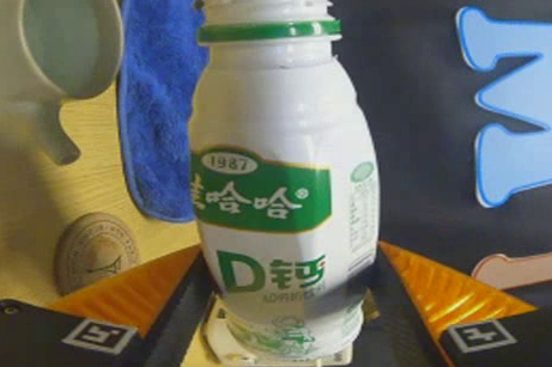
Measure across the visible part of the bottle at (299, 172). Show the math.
Physical span ≈ 5.5 cm
Opposite edges: (191, 175), (376, 170)
Apparent span = √((376 − 191)² + (175 − 170)²) = 185 px
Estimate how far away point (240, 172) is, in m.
0.096
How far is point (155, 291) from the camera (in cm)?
10.3
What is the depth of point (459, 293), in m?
0.092
